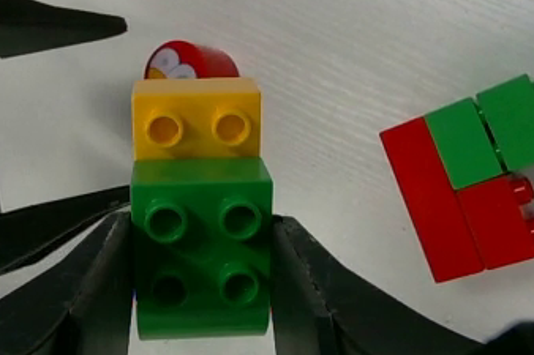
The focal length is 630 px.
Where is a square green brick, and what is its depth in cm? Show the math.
Position in the image: (201, 213)
Edge pixels: (201, 160), (205, 337)
Span in pixels = sqrt((205 - 201)^2 + (337 - 160)^2) = 177 px
Actual span: about 4.1 cm
Depth = focal length * actual span / span in pixels = 630 * 4.1 / 177 = 14.6 cm
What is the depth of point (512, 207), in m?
0.226
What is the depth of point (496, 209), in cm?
22.9
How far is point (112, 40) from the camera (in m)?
0.367
